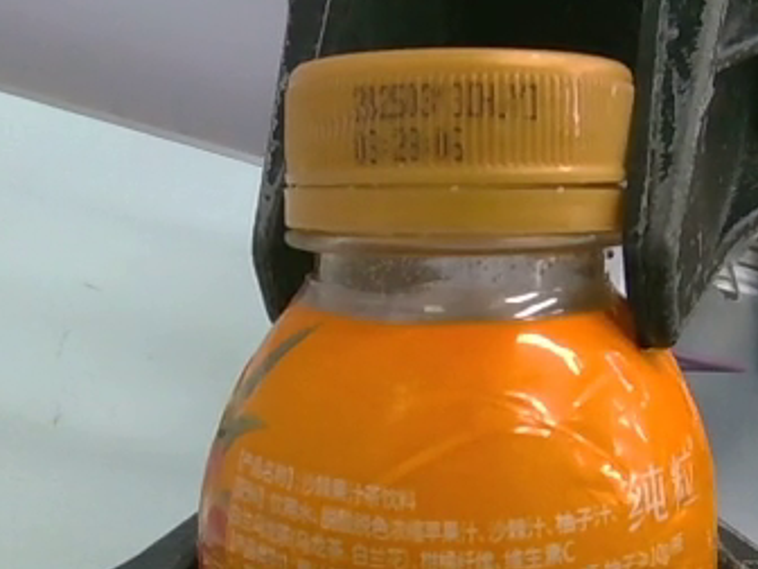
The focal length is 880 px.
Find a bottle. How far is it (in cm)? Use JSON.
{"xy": [456, 504], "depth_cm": 8.4}
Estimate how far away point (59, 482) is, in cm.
46.8
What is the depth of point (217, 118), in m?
0.730
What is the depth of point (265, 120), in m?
0.733
